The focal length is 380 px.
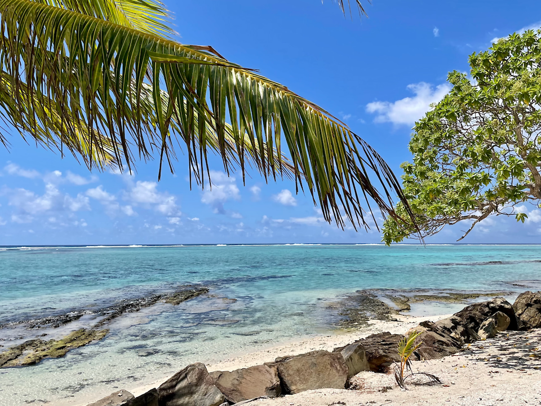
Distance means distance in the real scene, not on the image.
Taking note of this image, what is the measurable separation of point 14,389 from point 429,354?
20.1 ft

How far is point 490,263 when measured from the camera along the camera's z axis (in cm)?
3553

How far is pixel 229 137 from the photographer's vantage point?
229 centimetres

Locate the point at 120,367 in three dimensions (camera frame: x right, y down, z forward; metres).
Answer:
(-2.67, 2.93, 6.78)

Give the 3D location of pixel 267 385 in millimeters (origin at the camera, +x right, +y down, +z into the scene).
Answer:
(-30, 2144, 4477)

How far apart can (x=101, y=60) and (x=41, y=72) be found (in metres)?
0.30

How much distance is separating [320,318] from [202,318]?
3421mm

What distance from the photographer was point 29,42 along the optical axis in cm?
189

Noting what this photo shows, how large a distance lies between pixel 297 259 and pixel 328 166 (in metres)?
44.5

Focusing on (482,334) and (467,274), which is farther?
(467,274)

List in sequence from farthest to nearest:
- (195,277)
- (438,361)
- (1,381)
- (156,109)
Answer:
(195,277), (1,381), (438,361), (156,109)

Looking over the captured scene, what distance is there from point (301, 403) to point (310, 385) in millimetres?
510

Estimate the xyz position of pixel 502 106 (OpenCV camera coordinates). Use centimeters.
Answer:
(362, -150, 593)

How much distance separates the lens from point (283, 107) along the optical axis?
1715 millimetres

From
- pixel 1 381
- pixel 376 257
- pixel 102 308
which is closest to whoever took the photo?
pixel 1 381

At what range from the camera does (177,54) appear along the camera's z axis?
5.88 ft

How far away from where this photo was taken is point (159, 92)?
67.6 inches

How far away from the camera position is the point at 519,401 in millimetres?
3311

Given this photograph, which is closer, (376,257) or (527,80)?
(527,80)

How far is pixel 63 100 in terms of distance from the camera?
1.77 m

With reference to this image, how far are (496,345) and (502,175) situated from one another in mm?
2720

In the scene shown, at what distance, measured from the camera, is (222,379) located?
445 centimetres
